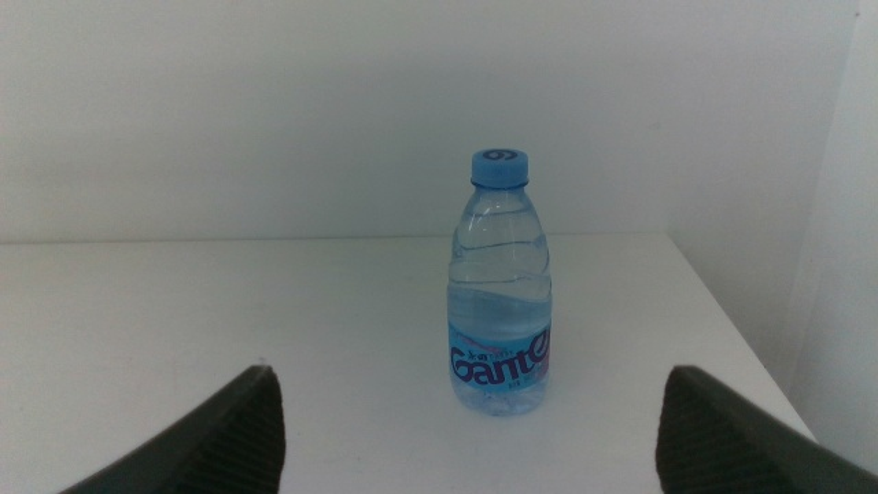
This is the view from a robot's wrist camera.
Distance from the jaw tips to the blue cap near (x=498, y=163) along the approach axis, in centimeters? Roughly is fine.
23
Relative to my fingertips, how far to the side is the bottle near (x=498, y=268), in centimeters? Roughly is fine. Count left as positive.
-3
What's the remaining forward stroke to the bottle near (x=498, y=268), in centimeters? Roughly is fine.
23
